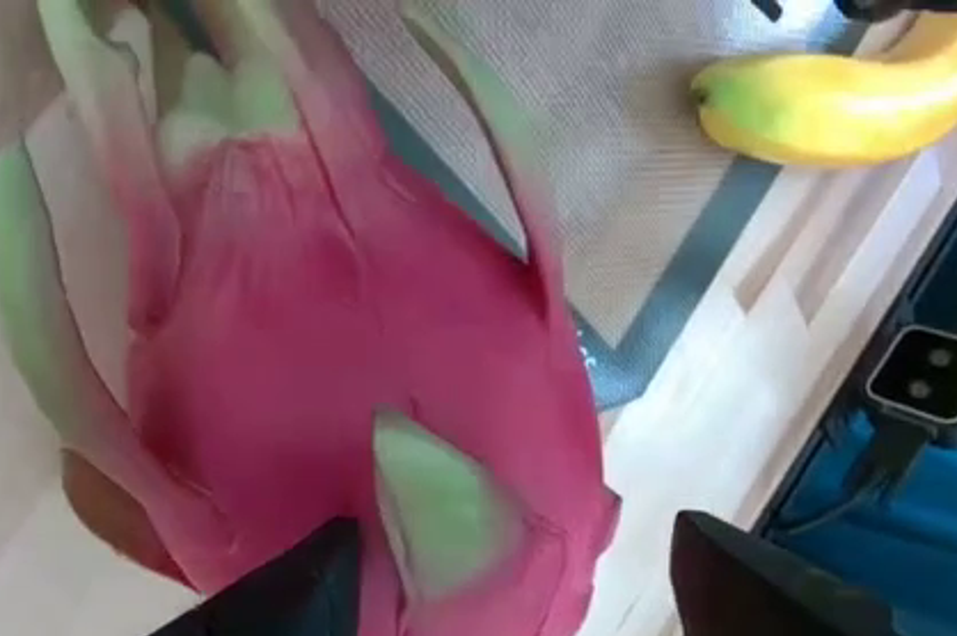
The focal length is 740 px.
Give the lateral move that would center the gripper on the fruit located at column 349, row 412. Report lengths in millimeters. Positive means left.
25

